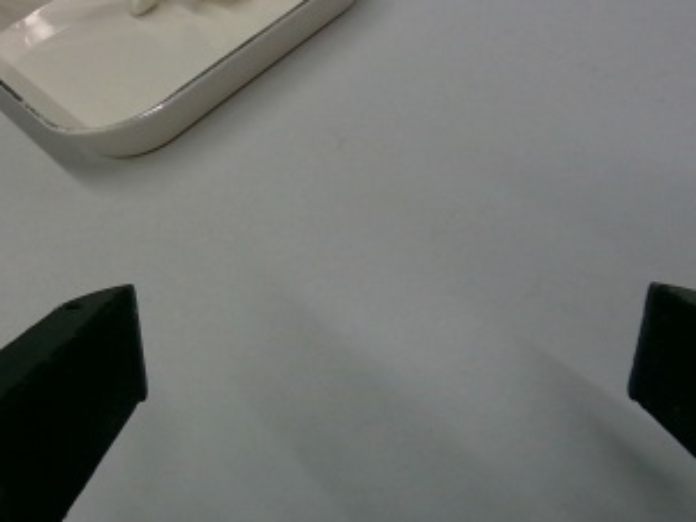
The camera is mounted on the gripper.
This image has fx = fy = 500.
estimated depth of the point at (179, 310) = 138 mm.
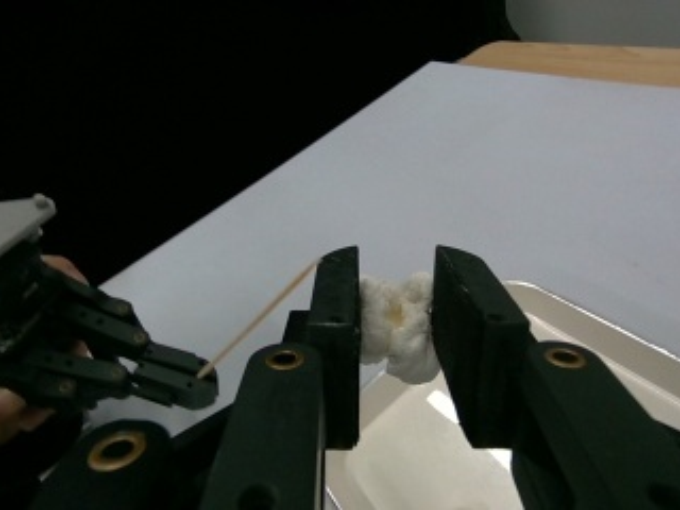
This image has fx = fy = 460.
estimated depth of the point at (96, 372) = 230 mm.
